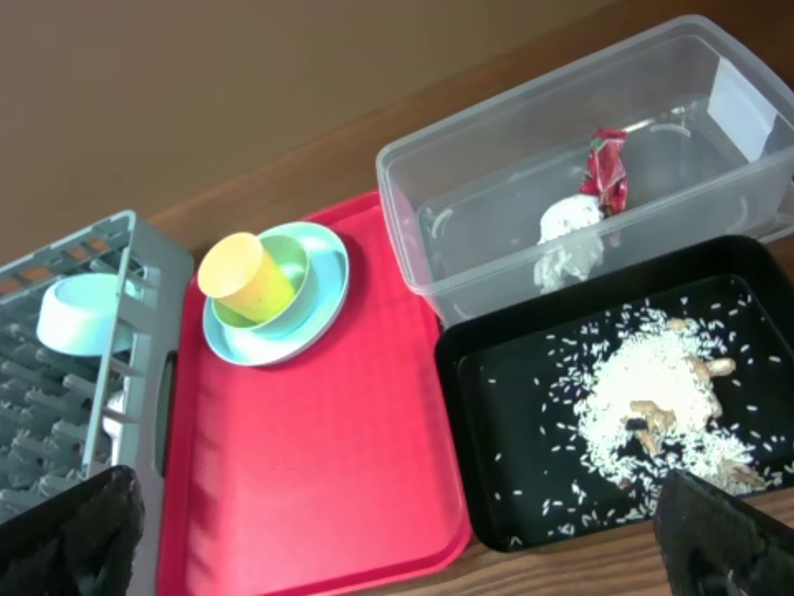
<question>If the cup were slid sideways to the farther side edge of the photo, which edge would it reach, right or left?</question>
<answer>right</answer>
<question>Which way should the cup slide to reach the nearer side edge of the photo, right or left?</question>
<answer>left</answer>
